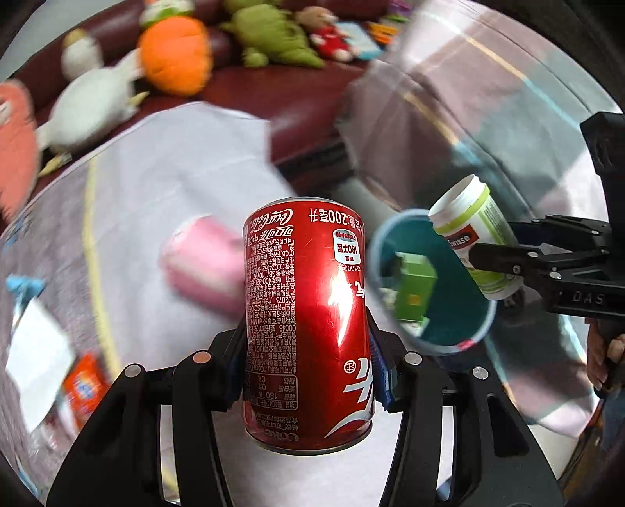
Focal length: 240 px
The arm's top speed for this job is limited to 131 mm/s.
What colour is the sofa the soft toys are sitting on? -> Dark red or maroon
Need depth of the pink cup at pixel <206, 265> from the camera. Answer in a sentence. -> The pink cup at pixel <206, 265> has a depth from the camera of 0.157 metres.
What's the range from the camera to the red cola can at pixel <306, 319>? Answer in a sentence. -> The scene depth at the red cola can at pixel <306, 319> is 0.077 metres.
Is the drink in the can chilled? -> The photo can't show how cold the drink is, so I can't tell.
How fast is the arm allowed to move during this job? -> It may move at up to 131 mm/s.
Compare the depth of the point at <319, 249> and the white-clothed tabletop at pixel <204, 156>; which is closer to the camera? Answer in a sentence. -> Comparing how far the point at <319, 249> and the white-clothed tabletop at pixel <204, 156> are from the camera, the nearer is the point at <319, 249>.
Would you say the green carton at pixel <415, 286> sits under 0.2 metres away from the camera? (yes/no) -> no
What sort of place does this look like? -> A living area with a sofa
